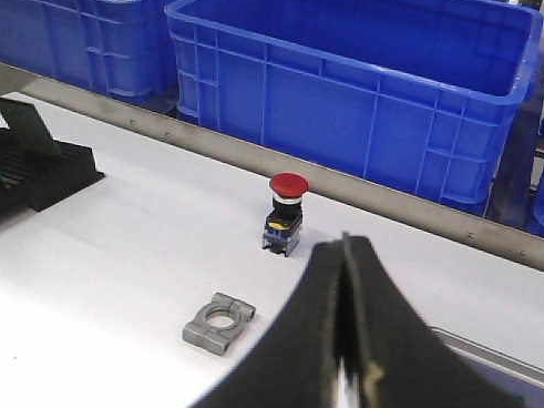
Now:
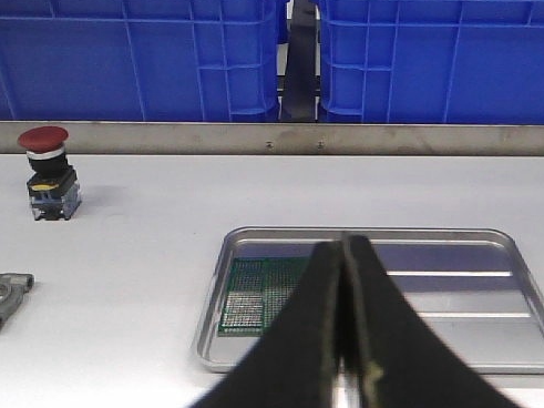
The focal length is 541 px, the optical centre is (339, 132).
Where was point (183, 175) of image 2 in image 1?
[385, 242]
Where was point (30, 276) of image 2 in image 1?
[254, 308]
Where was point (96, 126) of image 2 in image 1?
[323, 171]
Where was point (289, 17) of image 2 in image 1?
hidden
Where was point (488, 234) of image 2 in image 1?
out of view
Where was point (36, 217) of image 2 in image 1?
[263, 246]
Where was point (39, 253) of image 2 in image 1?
[261, 284]
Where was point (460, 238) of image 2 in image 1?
out of view
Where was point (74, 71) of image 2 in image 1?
[320, 120]
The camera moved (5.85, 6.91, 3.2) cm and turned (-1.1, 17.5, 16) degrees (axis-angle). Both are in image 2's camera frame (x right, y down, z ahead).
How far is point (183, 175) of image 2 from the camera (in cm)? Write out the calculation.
Same point in image 1: (385, 242)
Lens distortion: small
Without the rotation = (385, 242) rotated by (1.1, -17.5, -16) degrees = (248, 239)
Disparity in x = 248 - 183 = 65 px
Pixels from centre = 248 - 339 = -91 px
Depth = (focal length * move right - pixels from centre * move ahead) / disparity = (541 * 5.85 - (-91) * 3.2) / 65 = (3164.85 - (-291.2)) / 65 = 3456.05 / 65 = 53.2 cm
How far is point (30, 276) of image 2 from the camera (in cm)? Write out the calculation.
Same point in image 1: (254, 308)
Lens distortion: small
Without the rotation = (254, 308) rotated by (1.1, -17.5, -16) degrees = (131, 353)
Disparity in x = 131 - 30 = 101 px
Pixels from centre = 131 - 339 = -208 px
Depth = (focal length * move right - pixels from centre * move ahead) / disparity = (541 * 5.85 - (-208) * 3.2) / 101 = (3164.85 - (-665.6)) / 101 = 3830.45 / 101 = 37.9 cm
